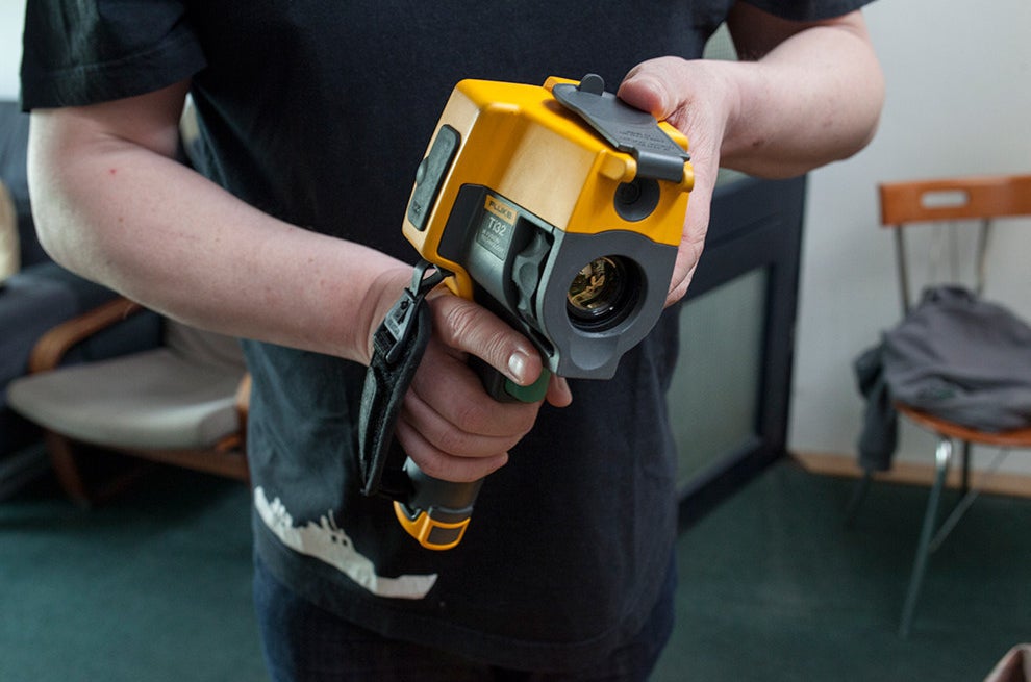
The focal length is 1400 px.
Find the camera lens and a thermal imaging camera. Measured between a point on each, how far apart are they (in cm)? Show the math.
Camera lens: pixel (601, 294), depth ≈ 75.5 cm
Thermal imaging camera: pixel (546, 237), depth ≈ 72.2 cm
Difference across the image ≈ 4.1 cm
Depth difference = 75.5 - 72.2 = 3.3 cm
Straight-line distance = √(difference across the image² + depth difference²) = √(4.1² + 3.3²) = 5.3 cm
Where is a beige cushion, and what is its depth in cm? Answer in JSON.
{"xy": [136, 399], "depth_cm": 249.8}
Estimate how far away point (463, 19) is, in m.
0.872
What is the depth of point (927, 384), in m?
2.102
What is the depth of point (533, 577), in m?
0.973
